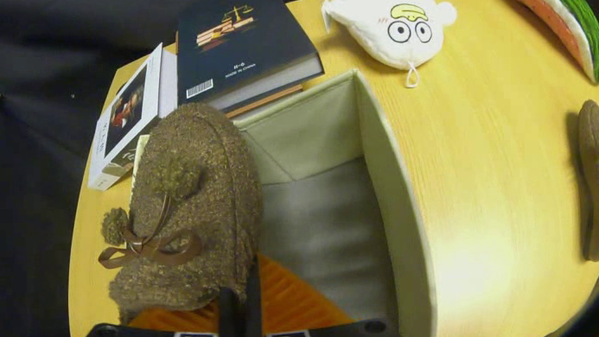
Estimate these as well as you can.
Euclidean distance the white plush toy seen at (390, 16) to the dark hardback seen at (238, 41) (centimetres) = 19.3
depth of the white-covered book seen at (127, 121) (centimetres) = 36.5
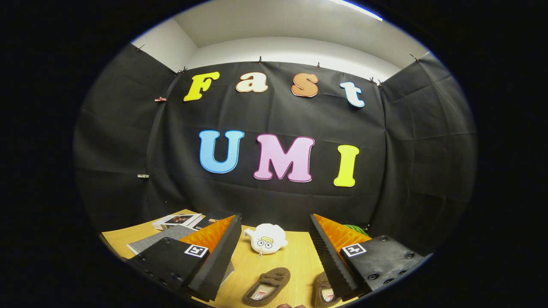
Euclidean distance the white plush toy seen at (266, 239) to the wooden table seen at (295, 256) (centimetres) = 15.5
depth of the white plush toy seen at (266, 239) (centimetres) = 45.8
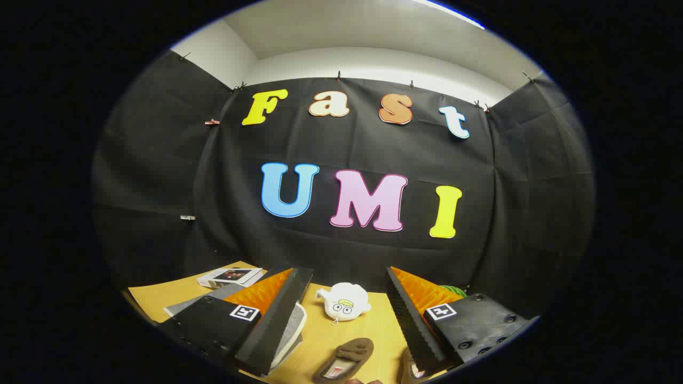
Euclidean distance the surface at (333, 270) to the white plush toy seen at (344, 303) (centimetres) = 35.4
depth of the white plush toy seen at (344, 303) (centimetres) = 44.5
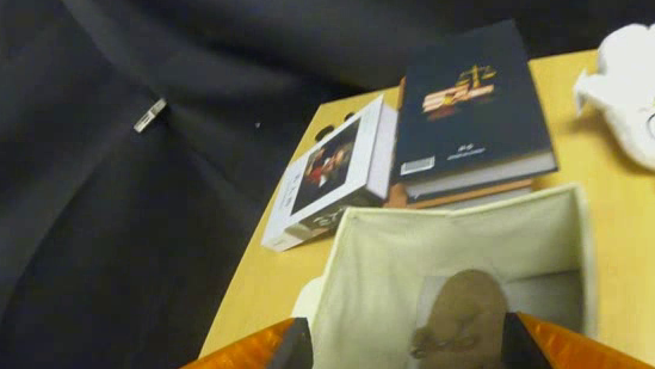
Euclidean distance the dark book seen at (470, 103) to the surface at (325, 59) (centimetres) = 43.1
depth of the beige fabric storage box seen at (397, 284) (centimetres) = 34.2
